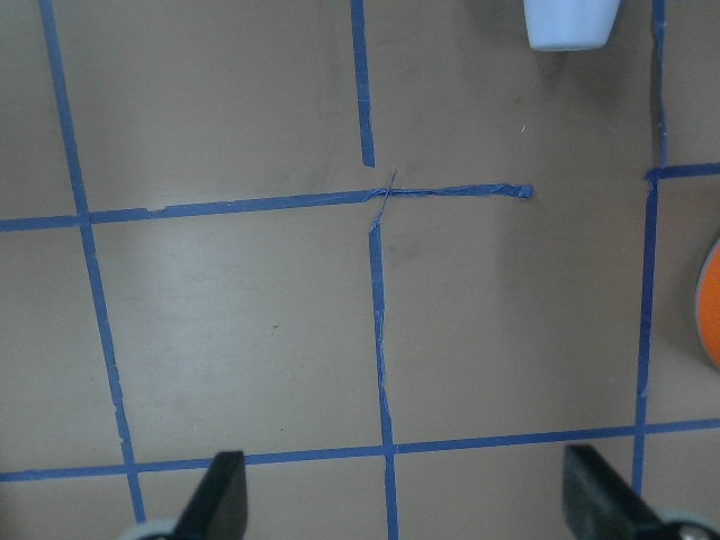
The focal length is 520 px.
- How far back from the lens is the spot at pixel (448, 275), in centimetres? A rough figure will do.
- 45 cm
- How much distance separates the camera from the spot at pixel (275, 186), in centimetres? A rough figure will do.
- 44 cm
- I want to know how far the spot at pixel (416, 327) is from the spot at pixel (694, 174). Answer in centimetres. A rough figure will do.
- 27 cm
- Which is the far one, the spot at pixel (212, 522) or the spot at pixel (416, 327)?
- the spot at pixel (416, 327)
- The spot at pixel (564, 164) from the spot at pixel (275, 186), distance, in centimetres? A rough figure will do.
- 24 cm
